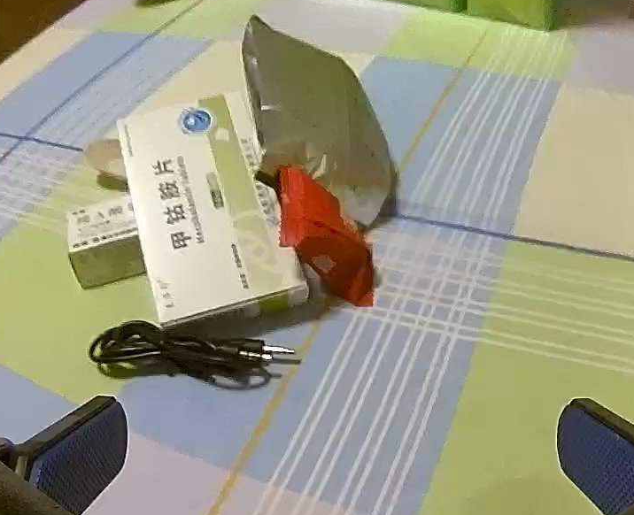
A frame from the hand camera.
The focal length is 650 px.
Q1. Depth estimate for point 558,56, please. Give it in cm.
A1. 48.1

Q2. dist point 480,224 to point 239,188 in cm?
A2. 13.1

Q3. Of point 10,226 and point 239,188, which has the smaller depth?
A3. point 239,188

Q4. How far from the camera would you say point 282,372 is in cm?
A4. 29.7

